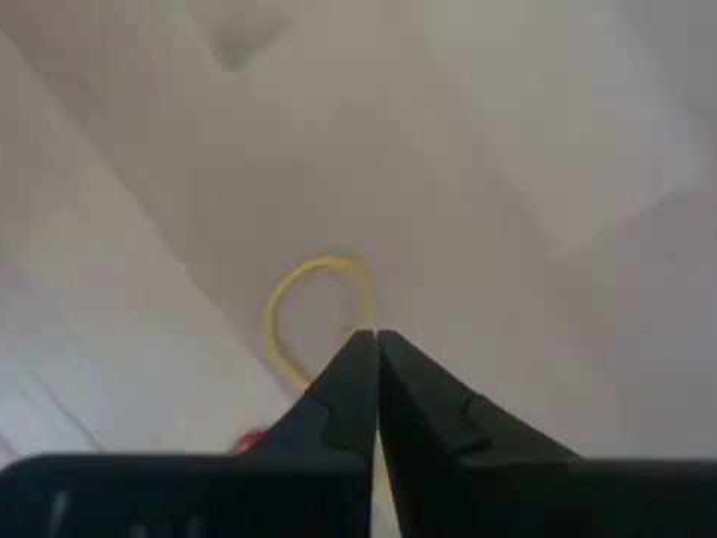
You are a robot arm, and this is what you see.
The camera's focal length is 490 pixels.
Camera distance of the surface at (217,62)? Roughly is fine.
132 millimetres.
The surface at (338,239) from the surface at (217,62), distance? Roughly is fine.
60 millimetres.
Any idea how far the surface at (47,404) is from the surface at (32,262)? Roughly is fine.
50 millimetres.
